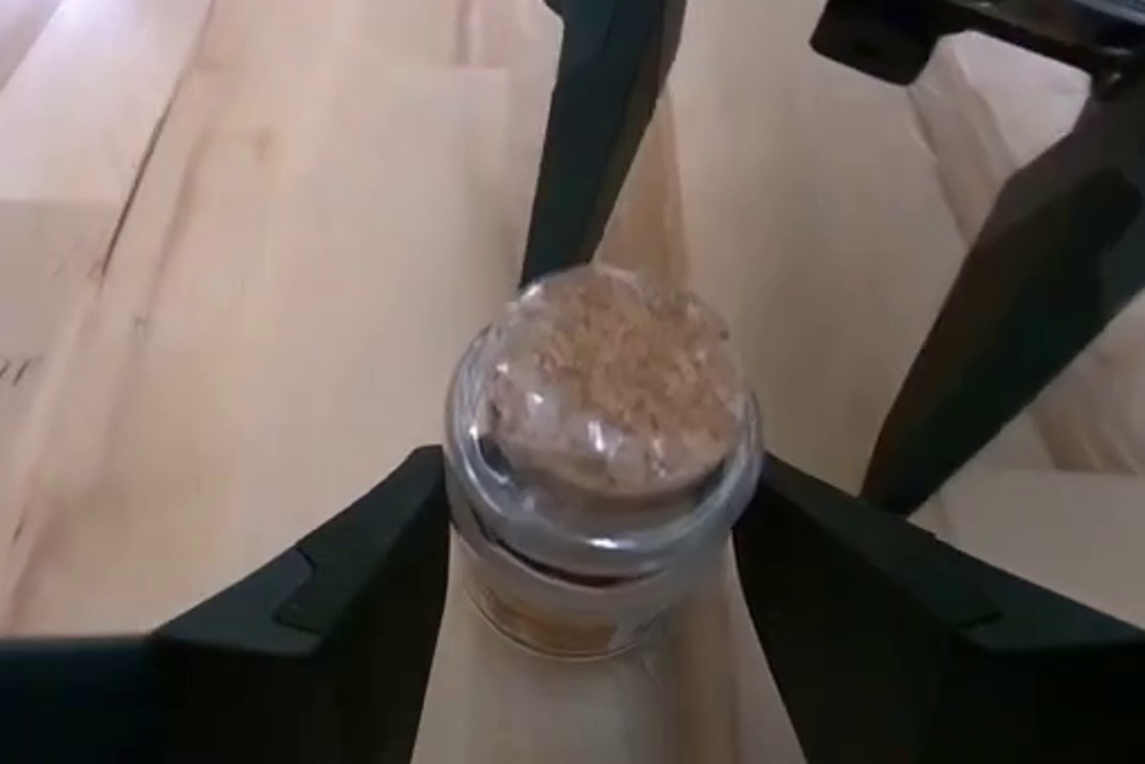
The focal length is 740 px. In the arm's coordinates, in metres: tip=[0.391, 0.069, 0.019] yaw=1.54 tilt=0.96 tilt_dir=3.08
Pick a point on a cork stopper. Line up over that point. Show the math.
Cork stopper: at (596, 440)
Going straight down, the gripper lands at: (596, 485)
Offset right in the image ≈ -0.005 m
Offset up in the image ≈ -0.009 m (as if seen from straight overhead; perspective puts the point's pixel above the landing spot)
Image right, in the arm's axes = (cos(yaw), sin(yaw)) = (cos(1.54), sin(1.54)) = (0.031, 1.000)
Image up, in the arm's axes = (-sin(yaw), cos(yaw)) = (-1.000, 0.031)
Move = offset right × image right + offset up × image up = -0.005 × (0.031, 1.000) + (-0.009) × (-1.000, 0.031) = (0.009, -0.005) m
New position = tip + move = (0.391, 0.069) + (0.009, -0.005) = (0.400, 0.064) m
Distance to move = √(0.009² + (-0.005)²) = 0.010 m
Lined up before the move (within 0.02 m)? 0.010 < 0.02, so yes
